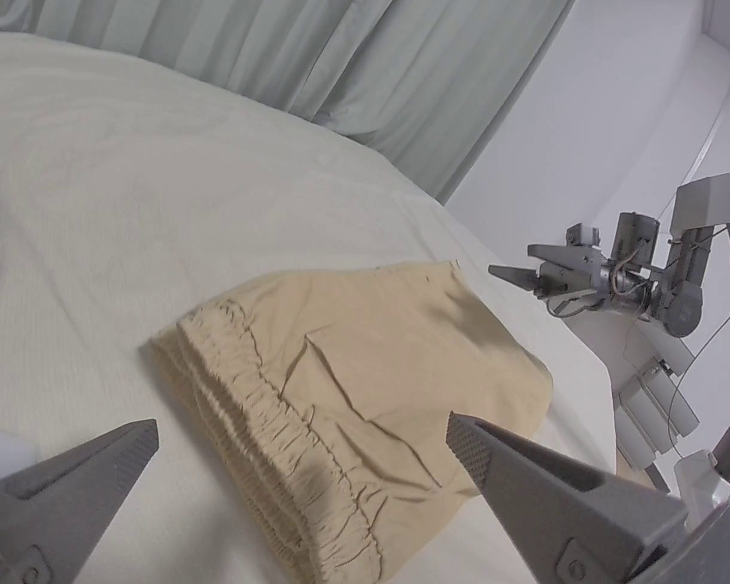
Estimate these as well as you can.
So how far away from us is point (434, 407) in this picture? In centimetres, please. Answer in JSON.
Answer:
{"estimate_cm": 22.3}
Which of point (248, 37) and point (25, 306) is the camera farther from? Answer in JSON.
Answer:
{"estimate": "point (248, 37)"}
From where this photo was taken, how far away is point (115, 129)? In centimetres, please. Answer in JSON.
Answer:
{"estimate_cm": 27.3}
